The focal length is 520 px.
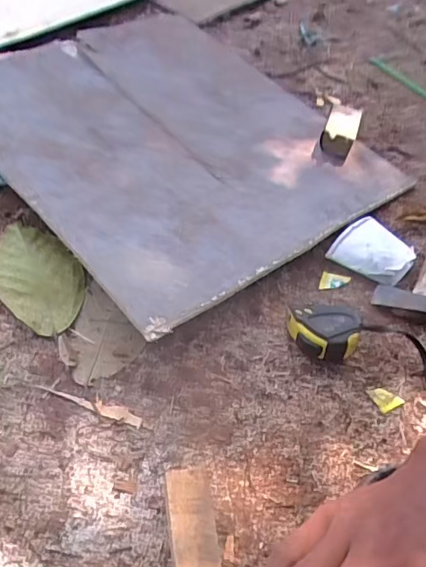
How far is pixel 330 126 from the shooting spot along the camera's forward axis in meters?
0.806

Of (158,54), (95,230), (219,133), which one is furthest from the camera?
(158,54)

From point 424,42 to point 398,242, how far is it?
630mm

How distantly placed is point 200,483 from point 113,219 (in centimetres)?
36.1

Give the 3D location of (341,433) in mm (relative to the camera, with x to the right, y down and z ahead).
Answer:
(137, 161, 546)

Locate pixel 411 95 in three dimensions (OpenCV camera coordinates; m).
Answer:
(0.372, -0.351, 1.006)

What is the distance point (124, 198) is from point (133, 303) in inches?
7.17

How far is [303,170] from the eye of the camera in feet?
2.582

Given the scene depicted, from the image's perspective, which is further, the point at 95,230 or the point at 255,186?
the point at 255,186

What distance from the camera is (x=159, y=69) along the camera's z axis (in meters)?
0.955

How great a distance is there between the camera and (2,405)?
544 millimetres

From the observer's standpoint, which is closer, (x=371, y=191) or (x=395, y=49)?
(x=371, y=191)

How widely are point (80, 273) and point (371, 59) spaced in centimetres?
78.0

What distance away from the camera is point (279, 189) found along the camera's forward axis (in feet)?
2.473

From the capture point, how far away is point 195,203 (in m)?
0.703

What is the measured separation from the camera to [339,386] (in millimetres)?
581

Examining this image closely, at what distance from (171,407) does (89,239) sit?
0.764 feet

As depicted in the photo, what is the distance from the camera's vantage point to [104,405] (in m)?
0.554

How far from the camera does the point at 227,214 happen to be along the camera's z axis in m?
0.700

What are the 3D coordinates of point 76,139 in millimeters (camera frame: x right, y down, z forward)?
(-201, -210, 767)

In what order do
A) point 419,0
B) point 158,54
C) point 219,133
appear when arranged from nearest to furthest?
point 219,133, point 158,54, point 419,0

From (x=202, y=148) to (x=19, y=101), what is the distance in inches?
11.76
